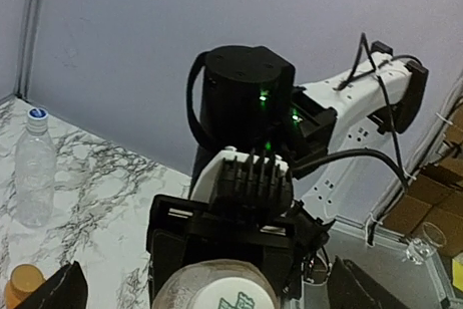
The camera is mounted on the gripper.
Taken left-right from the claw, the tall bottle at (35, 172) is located 25cm left.
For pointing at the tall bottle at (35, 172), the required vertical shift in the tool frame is down.
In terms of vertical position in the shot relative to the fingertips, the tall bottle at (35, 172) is further up.
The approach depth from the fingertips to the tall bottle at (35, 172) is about 31cm.
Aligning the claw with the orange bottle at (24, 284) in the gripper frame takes 20cm left and 21cm down.
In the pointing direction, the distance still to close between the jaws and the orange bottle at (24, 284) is 13cm.
